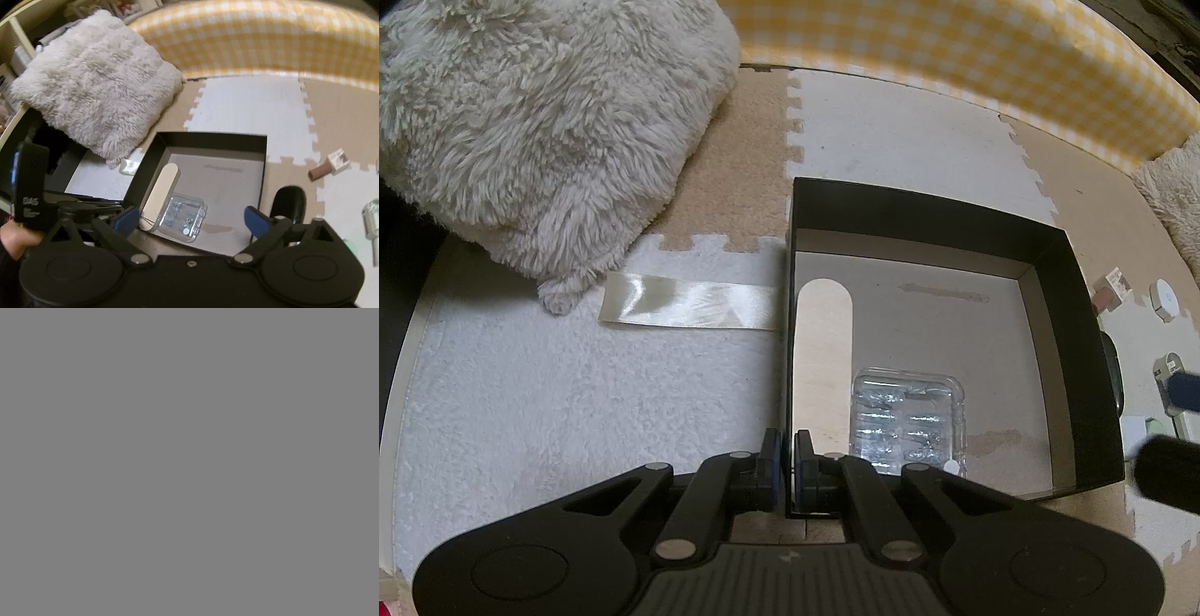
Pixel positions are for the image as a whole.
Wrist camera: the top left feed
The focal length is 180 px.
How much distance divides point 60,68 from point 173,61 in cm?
34.6

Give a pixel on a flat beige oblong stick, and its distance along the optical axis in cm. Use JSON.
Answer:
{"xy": [161, 189], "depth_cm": 31.0}

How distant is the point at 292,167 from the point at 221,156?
13.0 cm

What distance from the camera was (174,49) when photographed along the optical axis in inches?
17.26

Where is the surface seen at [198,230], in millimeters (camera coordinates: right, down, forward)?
(8, 102, 258)

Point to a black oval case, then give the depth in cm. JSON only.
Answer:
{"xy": [288, 204], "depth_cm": 21.0}

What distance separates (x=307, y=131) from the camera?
29.8 centimetres

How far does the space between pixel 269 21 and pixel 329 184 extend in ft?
1.203

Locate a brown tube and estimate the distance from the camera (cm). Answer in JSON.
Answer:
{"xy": [329, 166], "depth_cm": 22.9}

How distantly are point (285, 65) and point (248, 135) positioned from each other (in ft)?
1.052

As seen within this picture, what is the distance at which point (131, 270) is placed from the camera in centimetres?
4.8

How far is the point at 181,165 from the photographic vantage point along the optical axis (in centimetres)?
34.6

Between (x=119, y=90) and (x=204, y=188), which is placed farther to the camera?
(x=119, y=90)

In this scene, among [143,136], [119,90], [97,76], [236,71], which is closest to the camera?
[97,76]

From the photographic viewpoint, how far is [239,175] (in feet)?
0.962

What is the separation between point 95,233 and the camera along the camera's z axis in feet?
0.238

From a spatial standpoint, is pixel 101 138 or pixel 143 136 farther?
pixel 143 136

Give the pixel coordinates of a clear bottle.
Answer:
(374,220)

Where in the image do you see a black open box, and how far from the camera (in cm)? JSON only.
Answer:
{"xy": [213, 138], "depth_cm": 28.5}

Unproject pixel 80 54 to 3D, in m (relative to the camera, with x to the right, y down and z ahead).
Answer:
(-0.246, -0.240, 0.271)

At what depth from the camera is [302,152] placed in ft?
0.914

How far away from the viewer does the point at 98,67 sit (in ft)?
0.982

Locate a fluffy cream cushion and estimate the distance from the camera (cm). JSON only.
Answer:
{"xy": [95, 83], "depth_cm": 30.5}
